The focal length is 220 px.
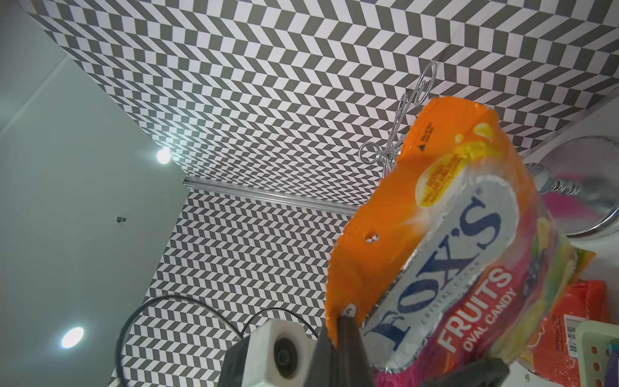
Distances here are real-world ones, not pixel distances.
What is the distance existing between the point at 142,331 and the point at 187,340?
13.9cm

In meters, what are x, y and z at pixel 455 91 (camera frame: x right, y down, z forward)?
(0.226, -0.168, 0.359)

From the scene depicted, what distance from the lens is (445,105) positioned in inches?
3.51

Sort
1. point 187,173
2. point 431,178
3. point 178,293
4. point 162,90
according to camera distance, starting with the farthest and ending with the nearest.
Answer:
point 187,173 → point 178,293 → point 162,90 → point 431,178

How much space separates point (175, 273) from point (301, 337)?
0.738 meters

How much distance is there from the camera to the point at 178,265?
700 millimetres

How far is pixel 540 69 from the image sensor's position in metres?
0.305

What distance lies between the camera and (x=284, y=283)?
700 millimetres

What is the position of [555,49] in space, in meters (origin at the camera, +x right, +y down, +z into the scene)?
(0.310, -0.184, 0.282)

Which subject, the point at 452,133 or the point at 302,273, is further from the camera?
the point at 302,273

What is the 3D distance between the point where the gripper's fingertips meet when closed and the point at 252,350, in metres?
0.047

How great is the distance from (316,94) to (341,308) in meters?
0.400

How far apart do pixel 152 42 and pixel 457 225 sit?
516mm

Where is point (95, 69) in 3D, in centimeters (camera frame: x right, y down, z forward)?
(-45.9, -25.0, 44.5)

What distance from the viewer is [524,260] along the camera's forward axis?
0.096m

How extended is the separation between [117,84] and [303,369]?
0.643m

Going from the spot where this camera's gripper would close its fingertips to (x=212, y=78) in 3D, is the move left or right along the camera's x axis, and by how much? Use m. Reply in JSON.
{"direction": "left", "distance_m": 0.208}

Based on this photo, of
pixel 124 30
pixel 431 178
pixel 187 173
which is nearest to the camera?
pixel 431 178

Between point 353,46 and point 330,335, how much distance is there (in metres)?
0.365

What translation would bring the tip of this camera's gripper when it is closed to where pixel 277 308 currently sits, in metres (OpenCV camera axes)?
(-0.132, 0.267, 0.580)

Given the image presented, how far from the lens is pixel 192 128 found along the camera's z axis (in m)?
0.564

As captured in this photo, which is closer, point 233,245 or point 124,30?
point 124,30

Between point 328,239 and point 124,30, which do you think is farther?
point 328,239

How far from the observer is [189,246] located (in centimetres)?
72.2

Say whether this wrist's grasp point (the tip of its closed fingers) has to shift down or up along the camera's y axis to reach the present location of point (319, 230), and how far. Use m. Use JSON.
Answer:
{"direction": "down", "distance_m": 0.051}

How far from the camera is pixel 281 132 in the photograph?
0.524 metres

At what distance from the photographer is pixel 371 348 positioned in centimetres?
8.5
